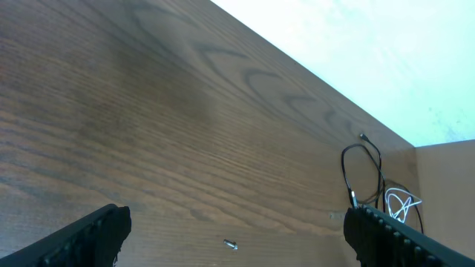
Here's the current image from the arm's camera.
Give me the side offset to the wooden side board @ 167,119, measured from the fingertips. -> Left by 3.7 inches
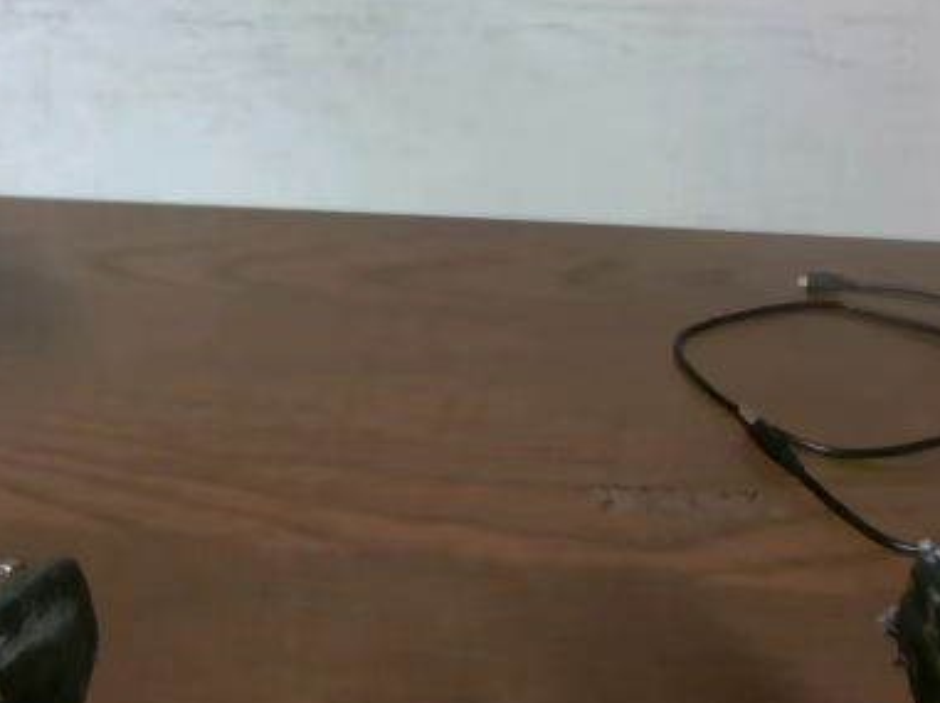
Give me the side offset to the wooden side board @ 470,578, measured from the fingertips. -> Left by 0.2 inches
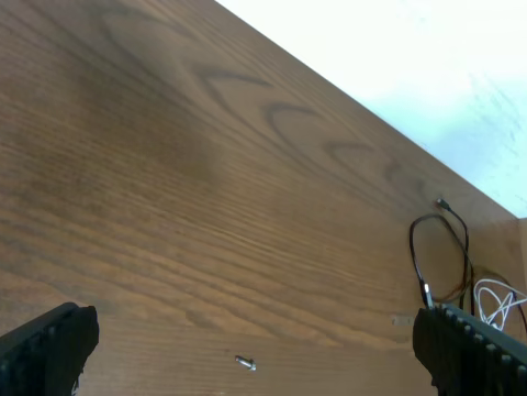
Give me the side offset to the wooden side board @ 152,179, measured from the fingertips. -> Left by 3.7 inches
